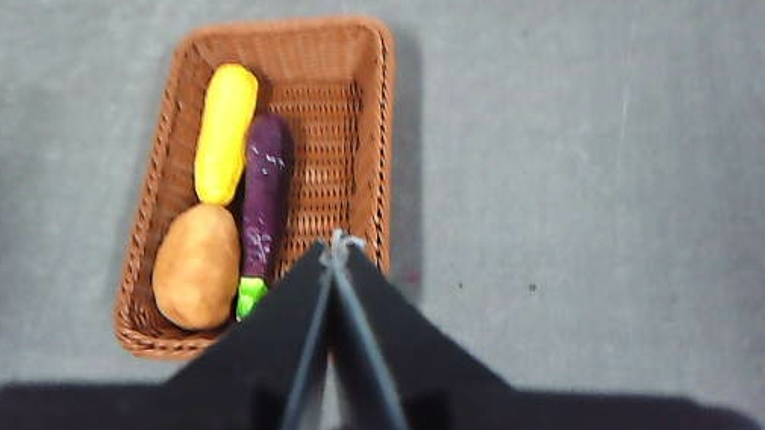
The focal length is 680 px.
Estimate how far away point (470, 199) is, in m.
0.562
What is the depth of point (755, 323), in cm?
48.4
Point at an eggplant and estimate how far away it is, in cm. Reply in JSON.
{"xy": [261, 194], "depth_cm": 53.3}
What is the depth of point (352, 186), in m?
0.571
